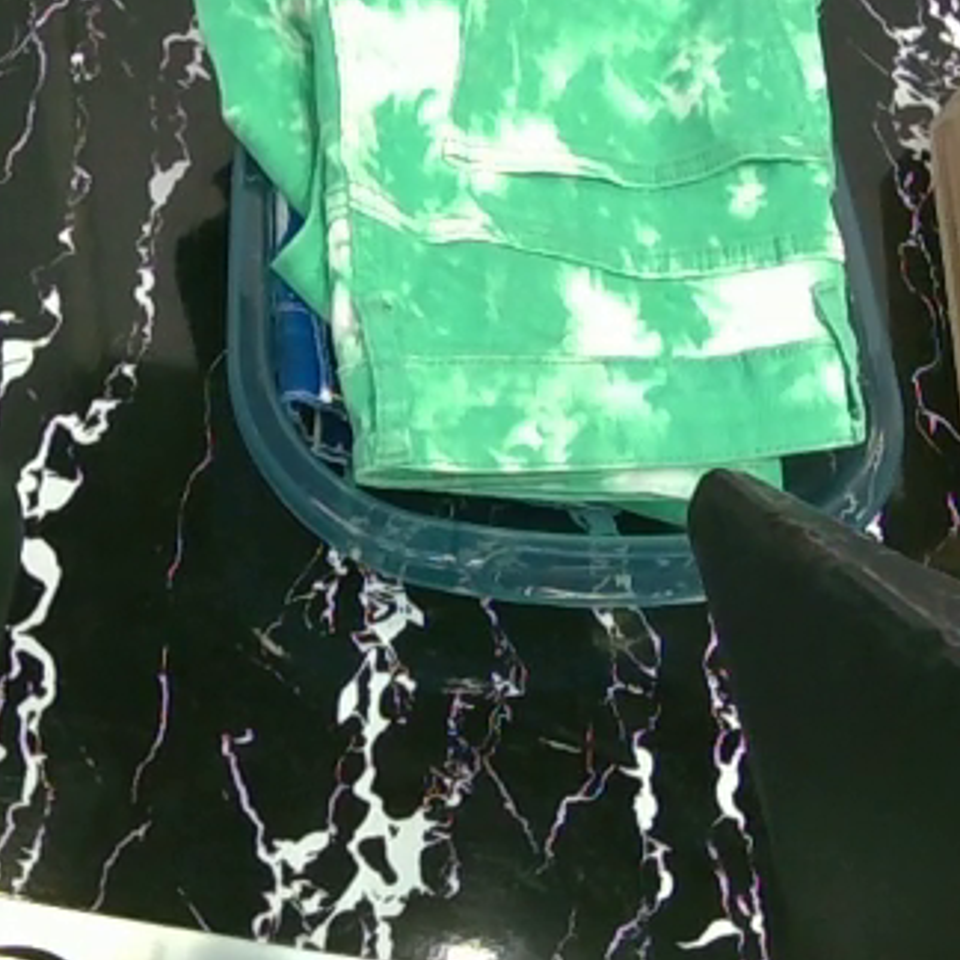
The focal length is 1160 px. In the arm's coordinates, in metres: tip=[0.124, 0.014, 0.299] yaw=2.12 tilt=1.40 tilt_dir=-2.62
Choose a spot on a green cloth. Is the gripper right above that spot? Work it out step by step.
Green cloth: pixel (537, 117)
Spot straight below the gripper: (245, 813)
Error right in the image ≈ 0.094 m
Error up in the image ≈ 0.244 m
Image right, in the arm's axes = (cos(yaw), sin(yaw)) = (cos(2.12), sin(2.12)) = (-0.522, 0.853)
Image up, in the arm's axes = (-sin(yaw), cos(yaw)) = (-0.853, -0.522)
Move = error right · image right + error up · image up = 0.094 · (-0.522, 0.853) + 0.244 · (-0.853, -0.522) = (-0.257, -0.047) m
New position = tip + move = (0.124, 0.014) + (-0.257, -0.047) = (-0.133, -0.033) m
Length of the move = √((-0.257)² + (-0.047)²) = 0.261 m
Lined up (within 0.02 m)? 0.261 ≥ 0.02, so no
